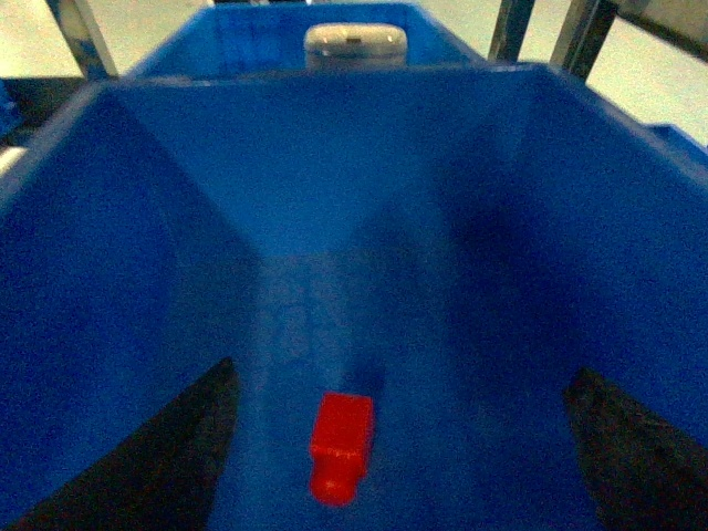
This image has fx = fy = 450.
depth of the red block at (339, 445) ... 23.0 centimeters
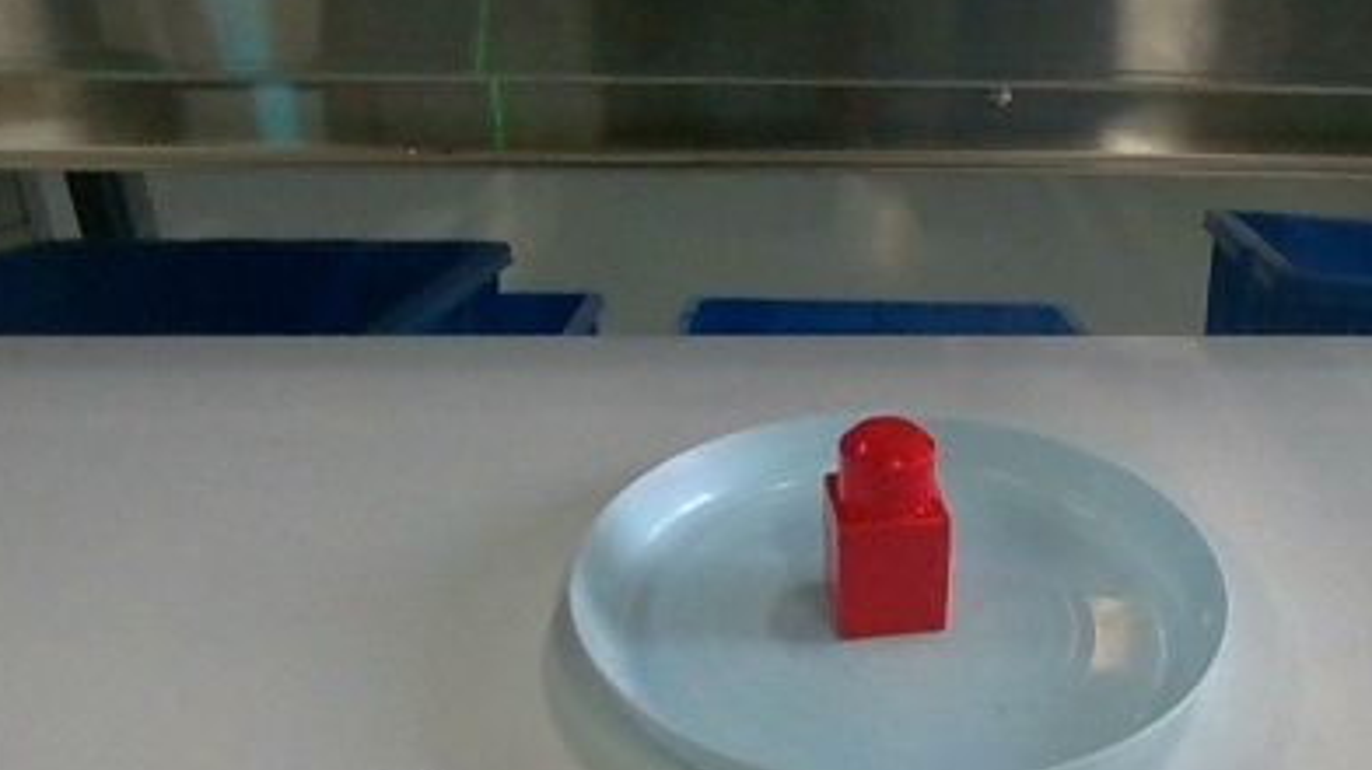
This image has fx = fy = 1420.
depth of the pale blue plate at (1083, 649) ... 39.7 centimeters
